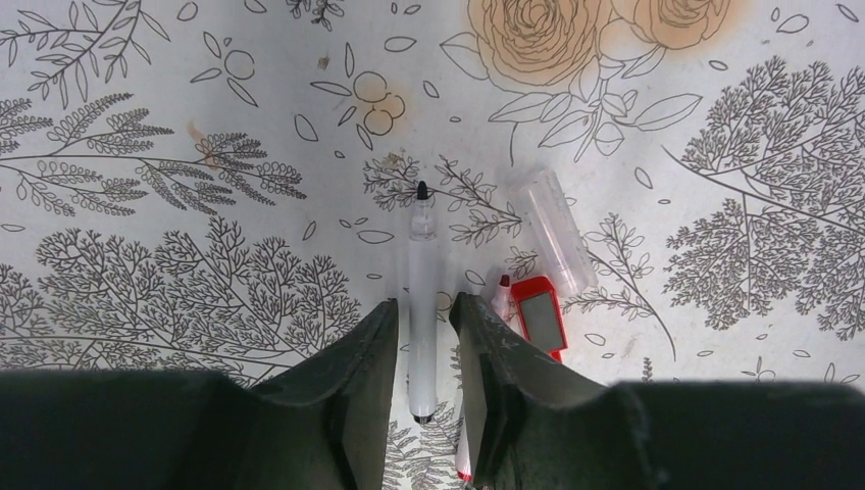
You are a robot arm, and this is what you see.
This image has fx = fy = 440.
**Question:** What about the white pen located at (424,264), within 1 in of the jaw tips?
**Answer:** yes

